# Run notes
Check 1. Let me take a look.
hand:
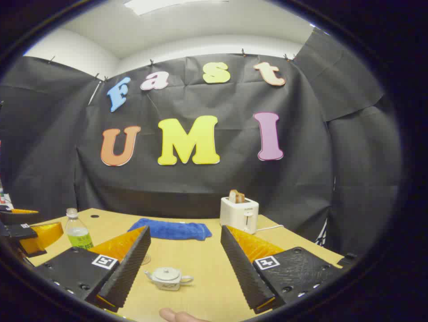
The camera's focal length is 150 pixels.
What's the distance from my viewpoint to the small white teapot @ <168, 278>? It's roughly 0.184m from the lens.
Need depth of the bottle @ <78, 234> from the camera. 0.144m or so.
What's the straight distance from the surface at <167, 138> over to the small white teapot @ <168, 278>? The distance is about 0.793m.
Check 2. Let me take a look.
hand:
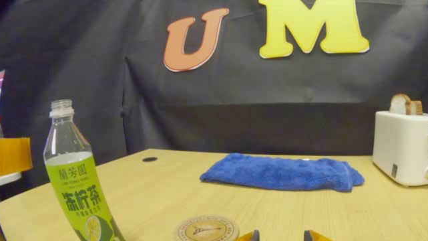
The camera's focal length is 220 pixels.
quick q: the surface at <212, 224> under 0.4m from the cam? yes
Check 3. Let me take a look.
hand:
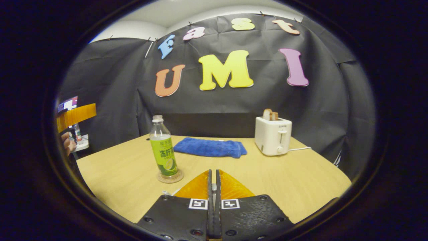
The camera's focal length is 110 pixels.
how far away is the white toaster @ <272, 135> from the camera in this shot About 0.396m from the camera.
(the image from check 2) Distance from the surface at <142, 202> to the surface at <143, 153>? Just about 0.600m.
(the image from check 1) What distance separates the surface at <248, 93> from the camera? Roughly 0.831m from the viewpoint.
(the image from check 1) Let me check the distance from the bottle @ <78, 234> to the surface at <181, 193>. Looks like 0.644m.
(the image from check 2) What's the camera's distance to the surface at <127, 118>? Its depth is about 1.114m.
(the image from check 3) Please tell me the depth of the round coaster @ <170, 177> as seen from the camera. The depth is 0.272m.
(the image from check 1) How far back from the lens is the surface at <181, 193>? Maybe 0.783m.
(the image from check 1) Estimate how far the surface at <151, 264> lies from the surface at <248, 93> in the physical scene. About 1.061m.
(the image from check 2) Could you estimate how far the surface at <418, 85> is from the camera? Depth: 0.424m.
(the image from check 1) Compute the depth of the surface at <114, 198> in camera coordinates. Maybe 0.791m.
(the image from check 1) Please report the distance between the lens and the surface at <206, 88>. I'd estimate 0.875m.
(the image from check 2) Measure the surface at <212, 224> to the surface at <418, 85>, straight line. Just about 0.668m.
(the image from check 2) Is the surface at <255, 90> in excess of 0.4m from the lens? yes
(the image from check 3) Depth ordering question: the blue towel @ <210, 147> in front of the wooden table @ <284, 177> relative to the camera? no
